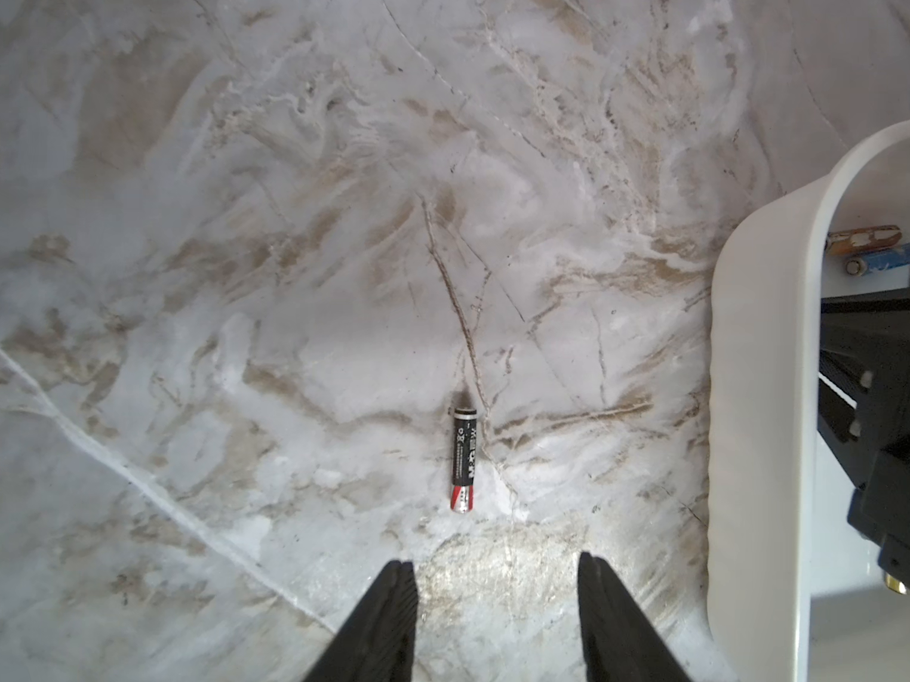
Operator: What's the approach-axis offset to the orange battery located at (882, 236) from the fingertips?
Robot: 142 millimeters
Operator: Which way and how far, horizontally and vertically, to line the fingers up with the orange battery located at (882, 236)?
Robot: right by 192 millimeters, up by 46 millimeters
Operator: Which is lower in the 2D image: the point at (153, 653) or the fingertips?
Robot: the point at (153, 653)
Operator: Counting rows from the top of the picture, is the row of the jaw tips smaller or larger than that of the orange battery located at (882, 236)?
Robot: larger
